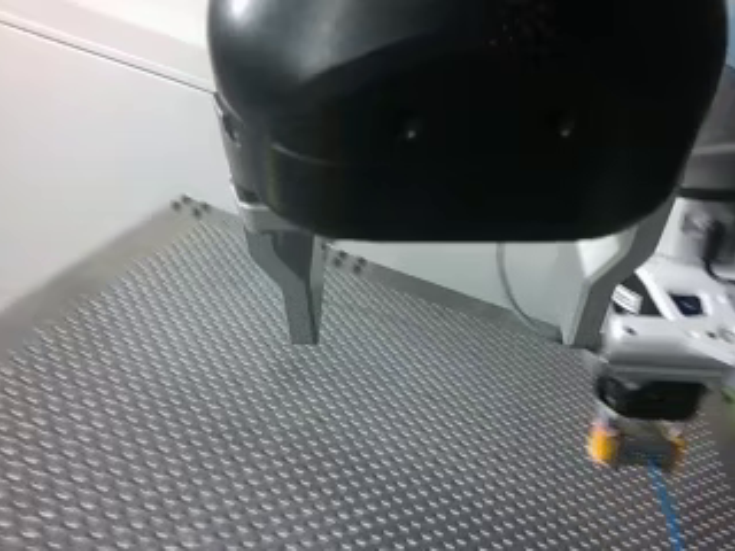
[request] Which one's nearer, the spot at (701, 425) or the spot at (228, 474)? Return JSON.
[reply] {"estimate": "spot at (228, 474)"}
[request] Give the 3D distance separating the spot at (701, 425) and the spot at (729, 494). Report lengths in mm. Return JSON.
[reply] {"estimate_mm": 126}
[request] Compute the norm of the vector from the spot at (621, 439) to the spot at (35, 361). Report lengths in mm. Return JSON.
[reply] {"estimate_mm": 512}
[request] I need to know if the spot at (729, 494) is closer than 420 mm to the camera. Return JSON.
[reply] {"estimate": false}
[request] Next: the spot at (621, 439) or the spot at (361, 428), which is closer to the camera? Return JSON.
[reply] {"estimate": "spot at (621, 439)"}
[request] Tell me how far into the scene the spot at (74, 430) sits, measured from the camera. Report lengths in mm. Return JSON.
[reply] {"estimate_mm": 586}
